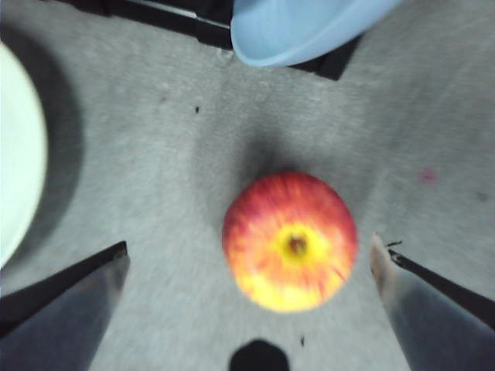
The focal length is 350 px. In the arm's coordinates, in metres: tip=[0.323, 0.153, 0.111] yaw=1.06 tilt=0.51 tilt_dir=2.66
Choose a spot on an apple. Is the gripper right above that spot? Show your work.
Apple: at (289, 239)
Where the gripper would land: (254, 247)
Gap right in the image ≈ 0.017 m
Gap up in the image ≈ 0.005 m
Image right, in the arm's axes = (cos(yaw), sin(yaw)) = (cos(1.06), sin(1.06)) = (0.489, 0.872)
Image up, in the arm's axes = (-sin(yaw), cos(yaw)) = (-0.872, 0.489)
Move = gap right * image right + gap up * image up = 0.017 * (0.489, 0.872) + 0.005 * (-0.872, 0.489) = (0.004, 0.017) m
New position = tip + move = (0.323, 0.153) + (0.004, 0.017) = (0.327, 0.170) m
Length of the move = sqrt(0.004^2 + 0.017^2) = 0.017 m
Lined up (within 0.02 m)? 0.017 < 0.02, so yes
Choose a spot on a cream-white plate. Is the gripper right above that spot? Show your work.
Cream-white plate: at (25, 151)
Where the gripper would land: (254, 247)
Gap right in the image ≈ -0.149 m
Gap up in the image ≈ 0.057 m
Image right, in the arm's axes = (cos(yaw), sin(yaw)) = (cos(1.06), sin(1.06)) = (0.489, 0.872)
Image up, in the arm's axes = (-sin(yaw), cos(yaw)) = (-0.872, 0.489)
Move = gap right * image right + gap up * image up = -0.149 * (0.489, 0.872) + 0.057 * (-0.872, 0.489) = (-0.123, -0.102) m
New position = tip + move = (0.323, 0.153) + (-0.123, -0.102) = (0.200, 0.051) m
Length of the move = sqrt((-0.123)^2 + (-0.102)^2) = 0.160 m
Lined up (within 0.02 m)? 0.160 >= 0.02, so no
